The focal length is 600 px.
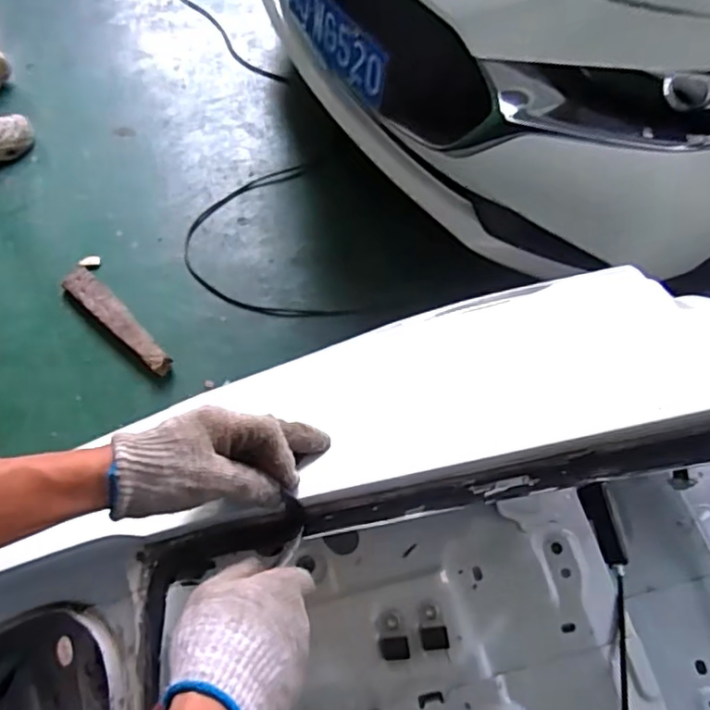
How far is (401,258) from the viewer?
1.65 metres

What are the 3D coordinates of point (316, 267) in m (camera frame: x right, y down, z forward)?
(-0.115, -0.231, 1.666)

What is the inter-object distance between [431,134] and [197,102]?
3.063 ft

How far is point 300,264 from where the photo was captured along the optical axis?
1663 millimetres

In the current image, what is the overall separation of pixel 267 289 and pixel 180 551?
1.20m

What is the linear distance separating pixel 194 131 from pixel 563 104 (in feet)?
3.98

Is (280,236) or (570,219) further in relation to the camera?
(280,236)

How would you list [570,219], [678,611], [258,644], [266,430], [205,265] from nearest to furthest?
[258,644] < [266,430] < [678,611] < [570,219] < [205,265]

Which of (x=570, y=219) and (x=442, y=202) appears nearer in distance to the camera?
(x=570, y=219)

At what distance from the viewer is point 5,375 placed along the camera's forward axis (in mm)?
1409

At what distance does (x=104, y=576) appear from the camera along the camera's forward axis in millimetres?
528

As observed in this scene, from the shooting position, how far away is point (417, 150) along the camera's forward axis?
1498mm

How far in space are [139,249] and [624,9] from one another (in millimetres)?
1229

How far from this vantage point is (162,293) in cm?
158.8

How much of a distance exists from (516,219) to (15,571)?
4.022 ft

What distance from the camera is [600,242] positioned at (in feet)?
4.29

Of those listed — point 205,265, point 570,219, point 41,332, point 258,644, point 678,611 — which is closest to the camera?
point 258,644

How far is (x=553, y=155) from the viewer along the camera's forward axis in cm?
122.8

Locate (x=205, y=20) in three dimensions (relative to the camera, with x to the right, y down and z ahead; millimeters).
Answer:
(-537, -1164, 2205)

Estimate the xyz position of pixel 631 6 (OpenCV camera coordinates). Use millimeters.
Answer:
(442, -557, 1068)

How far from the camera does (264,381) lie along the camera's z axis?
0.74 metres

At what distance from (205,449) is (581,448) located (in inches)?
10.03

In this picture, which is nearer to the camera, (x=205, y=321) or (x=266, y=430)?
(x=266, y=430)
